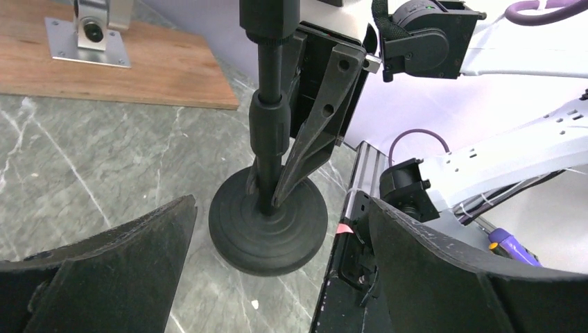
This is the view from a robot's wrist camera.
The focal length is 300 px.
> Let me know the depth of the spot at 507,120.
Roughly 60.6 centimetres.
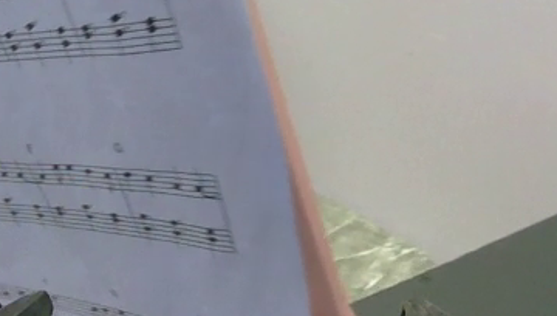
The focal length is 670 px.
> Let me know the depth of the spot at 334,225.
Roughly 93.1 centimetres.
